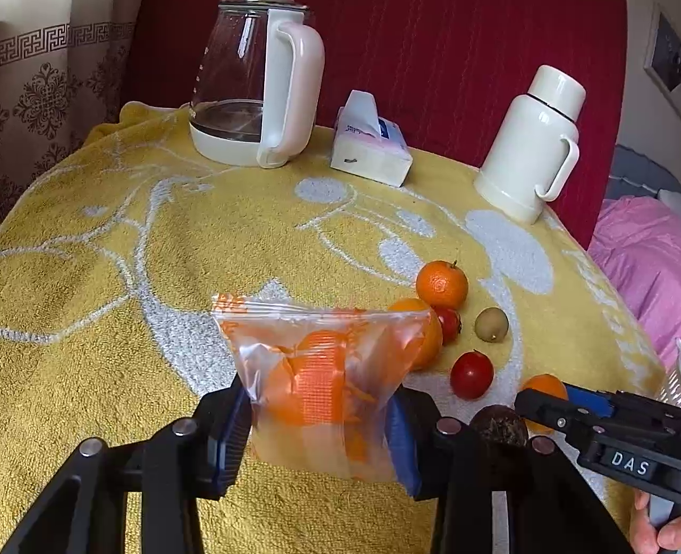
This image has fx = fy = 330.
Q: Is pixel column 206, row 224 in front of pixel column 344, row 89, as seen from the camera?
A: Yep.
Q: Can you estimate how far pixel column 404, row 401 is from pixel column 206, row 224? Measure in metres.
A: 0.207
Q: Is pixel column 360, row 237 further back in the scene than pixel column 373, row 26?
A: Nope.
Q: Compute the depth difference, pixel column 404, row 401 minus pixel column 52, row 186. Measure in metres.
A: -0.109
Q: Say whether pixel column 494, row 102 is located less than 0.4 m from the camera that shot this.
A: Nope.
